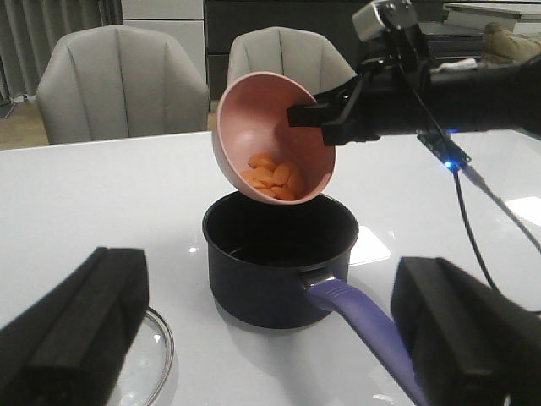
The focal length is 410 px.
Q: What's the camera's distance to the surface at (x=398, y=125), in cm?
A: 36.0 centimeters from the camera.
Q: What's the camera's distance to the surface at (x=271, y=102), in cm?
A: It's 42.3 centimeters away.
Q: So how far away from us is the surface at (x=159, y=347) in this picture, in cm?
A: I'd say 41.0 centimeters.
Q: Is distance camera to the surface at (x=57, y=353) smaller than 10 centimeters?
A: Yes.
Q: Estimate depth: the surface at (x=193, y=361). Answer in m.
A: Its depth is about 0.395 meters.
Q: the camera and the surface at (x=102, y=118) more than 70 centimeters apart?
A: Yes.
